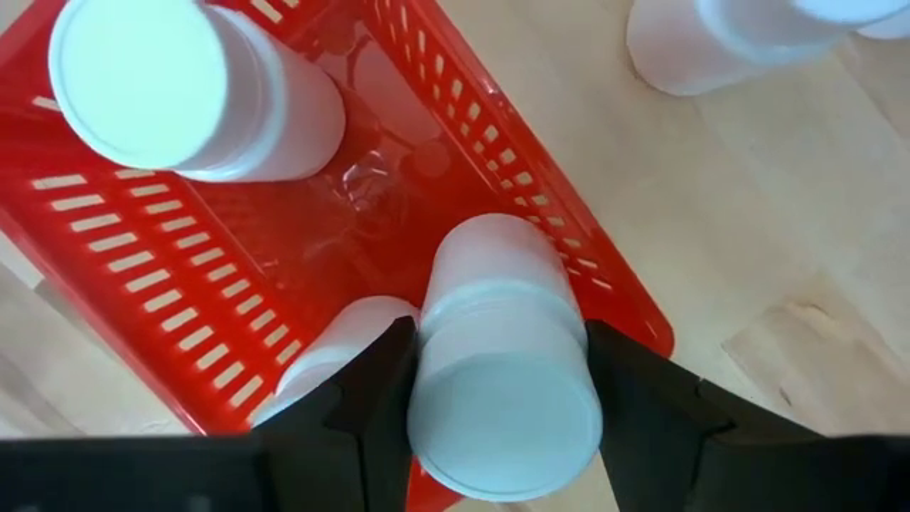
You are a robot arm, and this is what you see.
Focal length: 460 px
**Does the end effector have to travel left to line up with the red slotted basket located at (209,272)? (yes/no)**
Yes.

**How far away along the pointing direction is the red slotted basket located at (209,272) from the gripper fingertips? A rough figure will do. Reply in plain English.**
In the pointing direction, the distance still to close between the jaws and the red slotted basket located at (209,272) is 0.04 m.

